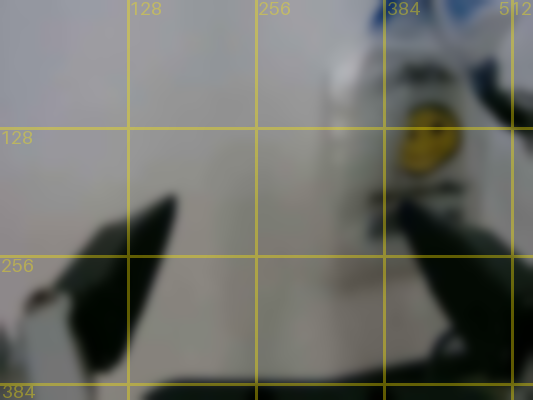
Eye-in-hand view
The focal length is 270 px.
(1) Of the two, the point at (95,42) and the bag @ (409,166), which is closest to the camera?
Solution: the point at (95,42)
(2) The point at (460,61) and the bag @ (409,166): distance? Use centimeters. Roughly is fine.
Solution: approximately 15 centimetres
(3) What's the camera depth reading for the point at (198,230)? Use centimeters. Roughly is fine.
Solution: approximately 47 centimetres
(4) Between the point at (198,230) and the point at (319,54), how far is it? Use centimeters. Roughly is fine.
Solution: approximately 29 centimetres
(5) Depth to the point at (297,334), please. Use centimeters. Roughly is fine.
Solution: approximately 52 centimetres
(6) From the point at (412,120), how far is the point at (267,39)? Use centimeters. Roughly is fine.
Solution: approximately 26 centimetres
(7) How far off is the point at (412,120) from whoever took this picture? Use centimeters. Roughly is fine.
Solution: approximately 45 centimetres
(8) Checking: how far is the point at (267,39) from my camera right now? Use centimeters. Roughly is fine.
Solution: approximately 42 centimetres
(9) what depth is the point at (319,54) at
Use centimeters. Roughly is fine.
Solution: approximately 43 centimetres
